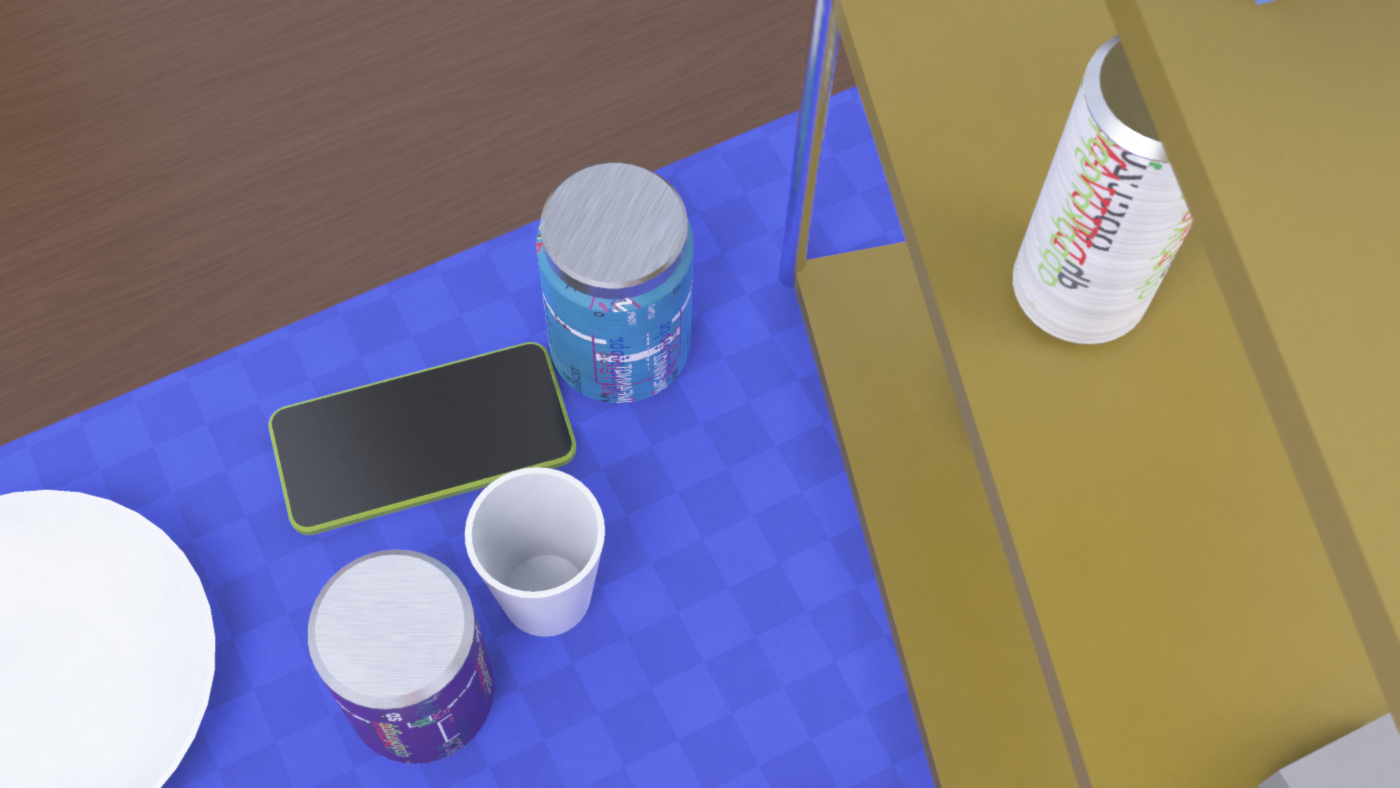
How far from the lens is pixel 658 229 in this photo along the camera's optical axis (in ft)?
2.734

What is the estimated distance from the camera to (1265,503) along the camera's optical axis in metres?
0.635

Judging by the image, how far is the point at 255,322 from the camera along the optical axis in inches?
69.38

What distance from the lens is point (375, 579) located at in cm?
77.5

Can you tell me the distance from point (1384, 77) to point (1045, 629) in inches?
10.08

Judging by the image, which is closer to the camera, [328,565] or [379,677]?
[379,677]

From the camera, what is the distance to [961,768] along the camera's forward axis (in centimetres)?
83.8

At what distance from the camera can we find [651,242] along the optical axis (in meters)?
0.830

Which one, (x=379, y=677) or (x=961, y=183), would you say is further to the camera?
(x=379, y=677)

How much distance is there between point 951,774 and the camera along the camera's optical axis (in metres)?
0.836

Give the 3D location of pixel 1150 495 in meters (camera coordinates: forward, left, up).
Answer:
(0.635, -0.166, -0.037)

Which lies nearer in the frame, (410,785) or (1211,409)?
(1211,409)

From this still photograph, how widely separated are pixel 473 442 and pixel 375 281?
908 millimetres

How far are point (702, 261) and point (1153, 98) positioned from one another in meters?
0.560

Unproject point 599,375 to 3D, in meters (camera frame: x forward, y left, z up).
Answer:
(0.901, 0.053, 0.010)

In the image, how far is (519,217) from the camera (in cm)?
182.2

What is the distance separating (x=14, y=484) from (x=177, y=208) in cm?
96.1
